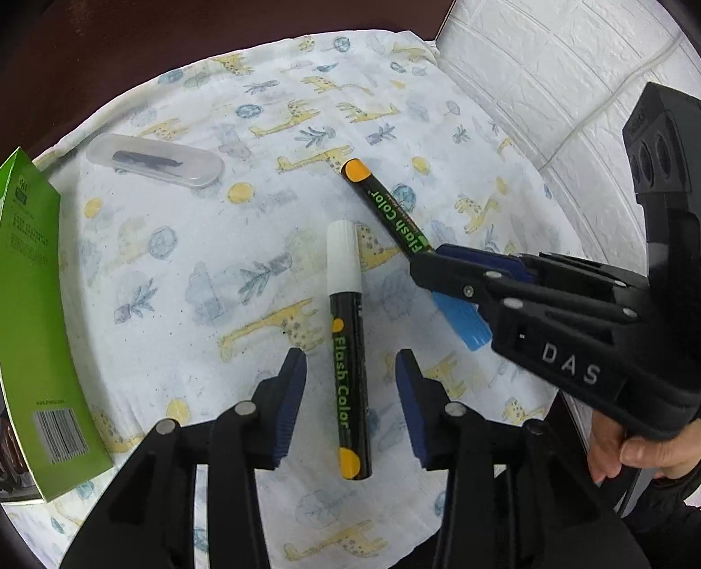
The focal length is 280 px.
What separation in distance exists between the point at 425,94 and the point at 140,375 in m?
0.356

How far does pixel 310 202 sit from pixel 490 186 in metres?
0.165

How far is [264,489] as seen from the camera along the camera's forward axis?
0.375 feet

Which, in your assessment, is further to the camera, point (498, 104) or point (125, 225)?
point (498, 104)

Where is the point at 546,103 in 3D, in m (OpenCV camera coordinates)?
(0.246, -0.230, 0.225)

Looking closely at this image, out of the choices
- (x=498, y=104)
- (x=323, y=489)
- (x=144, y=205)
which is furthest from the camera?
(x=498, y=104)

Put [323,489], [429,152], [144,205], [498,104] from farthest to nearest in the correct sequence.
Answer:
1. [498,104]
2. [429,152]
3. [144,205]
4. [323,489]

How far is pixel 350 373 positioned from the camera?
0.129 meters

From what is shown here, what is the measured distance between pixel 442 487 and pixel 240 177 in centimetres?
24.3

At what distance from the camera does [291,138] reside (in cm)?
18.5

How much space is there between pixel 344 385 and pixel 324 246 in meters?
0.082

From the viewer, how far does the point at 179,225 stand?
0.147 metres

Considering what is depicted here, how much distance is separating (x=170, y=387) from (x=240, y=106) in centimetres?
21.7

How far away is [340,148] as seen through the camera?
192mm

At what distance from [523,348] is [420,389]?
39mm

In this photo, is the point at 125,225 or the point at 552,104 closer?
the point at 125,225

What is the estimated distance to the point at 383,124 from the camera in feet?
0.697

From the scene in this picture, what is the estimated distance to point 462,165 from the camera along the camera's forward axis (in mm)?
219

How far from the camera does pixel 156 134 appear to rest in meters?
0.161

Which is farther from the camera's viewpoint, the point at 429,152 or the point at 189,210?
the point at 429,152

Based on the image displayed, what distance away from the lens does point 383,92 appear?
23.0 cm

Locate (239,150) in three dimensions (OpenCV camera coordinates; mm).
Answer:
(-81, -98, 173)

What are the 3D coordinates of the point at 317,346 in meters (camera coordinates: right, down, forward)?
(-0.018, 0.033, 0.146)
